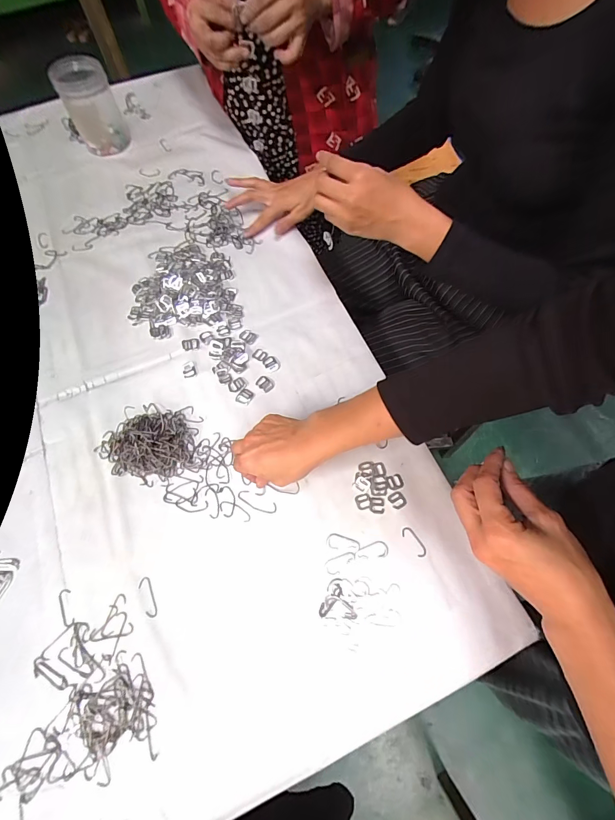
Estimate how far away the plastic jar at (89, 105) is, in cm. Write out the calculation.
Endpoints: (67, 55), (116, 154)
True span: about 20.6 cm
Span in pixels = sqrt((116 - 67)^2 + (154 - 55)^2) = 110 px
Focal length: about 360 px
Distance from the camera = focal length * true span / span in pixels = 360 * 20.6 / 110 = 67.4 cm
